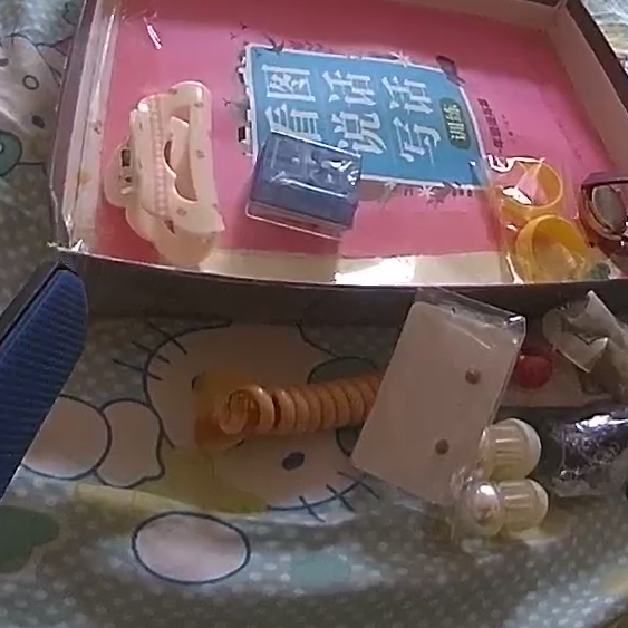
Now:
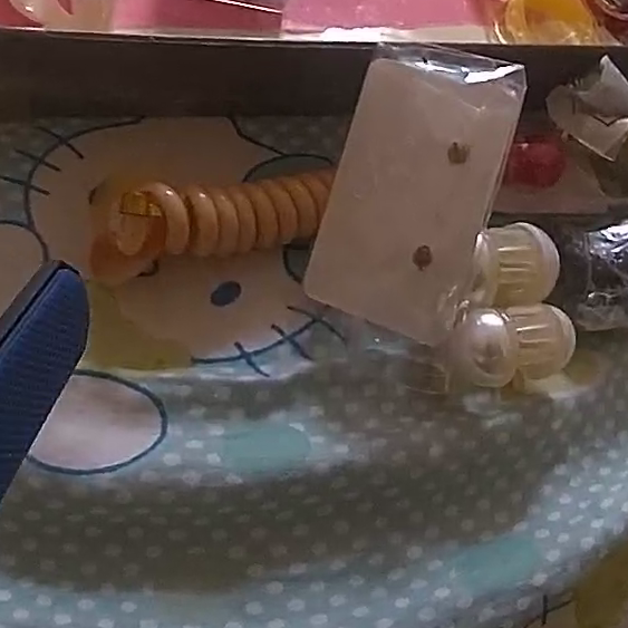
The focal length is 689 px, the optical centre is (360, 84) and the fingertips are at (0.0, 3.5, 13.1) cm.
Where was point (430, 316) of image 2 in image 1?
[443, 486]
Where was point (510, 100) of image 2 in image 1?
[512, 343]
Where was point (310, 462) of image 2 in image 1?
[352, 582]
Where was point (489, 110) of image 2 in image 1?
[496, 348]
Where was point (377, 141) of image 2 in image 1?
[413, 363]
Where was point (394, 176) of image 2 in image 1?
[424, 389]
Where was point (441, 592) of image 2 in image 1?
out of view
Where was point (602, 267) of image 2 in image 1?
[574, 452]
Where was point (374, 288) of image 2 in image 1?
[404, 465]
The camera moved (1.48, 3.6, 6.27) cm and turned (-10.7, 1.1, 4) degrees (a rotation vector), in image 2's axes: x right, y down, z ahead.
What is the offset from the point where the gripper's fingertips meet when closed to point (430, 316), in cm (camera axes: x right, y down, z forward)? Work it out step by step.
Match in image 1: (443, 486)
Lens distortion: too large to triangulate
Depth ≈ 15.4 cm
Right of the camera ≈ 1.6 cm
Down from the camera ≈ 5.4 cm
From the fingertips = (right, down, depth) − fingertips = (1.6, 5.4, 15.4) − (0.0, 3.5, 13.1) = (1.6, 1.9, 2.3) cm
Between the fingers? no
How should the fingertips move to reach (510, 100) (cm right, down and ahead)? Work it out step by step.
Match in image 1: (512, 343)
Lens distortion: too large to triangulate
Depth ≈ 15.7 cm
Right of the camera = (x − centre x) × depth / focal length = (510 − 360) × 15.7 / 689 = 3.4 cm
Down from the camera = (y − centre y) × depth / focal length = (100 − 84) × 15.7 / 689 = 0.4 cm
From the fingertips = (right, down, depth) − fingertips = (3.4, 0.4, 15.7) − (0.0, 3.5, 13.1) = (3.4, -3.1, 2.6) cm
Between the fingers? no
